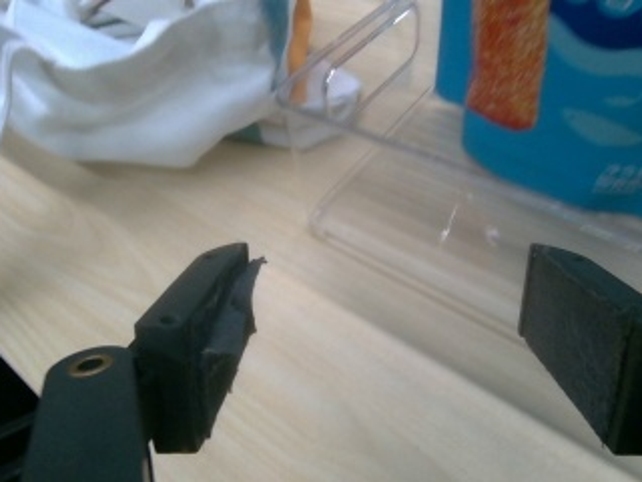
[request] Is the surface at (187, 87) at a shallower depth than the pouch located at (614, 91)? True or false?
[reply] False
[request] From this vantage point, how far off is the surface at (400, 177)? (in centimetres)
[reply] 24.6 cm
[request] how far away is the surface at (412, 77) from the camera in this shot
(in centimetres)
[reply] 30.5 cm
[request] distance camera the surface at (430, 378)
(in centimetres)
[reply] 17.5 cm
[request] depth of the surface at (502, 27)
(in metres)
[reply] 0.178 m
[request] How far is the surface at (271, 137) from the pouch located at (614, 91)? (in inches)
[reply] 7.2 in
